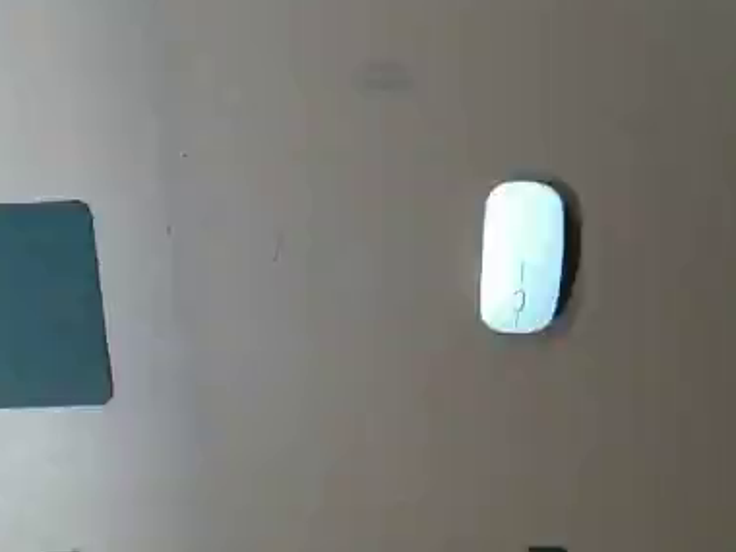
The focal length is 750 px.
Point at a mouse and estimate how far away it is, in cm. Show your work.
Position in the image: (523, 256)
Edge pixels: (522, 181), (522, 332)
Size in the image = 332 - 181 = 151 px
Real size: about 11.1 cm
Depth = focal length * real size / size in the image = 750 * 11.1 / 151 = 55.1 cm
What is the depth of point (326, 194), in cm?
56.3
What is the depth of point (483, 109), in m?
0.55
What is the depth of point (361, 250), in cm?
56.8
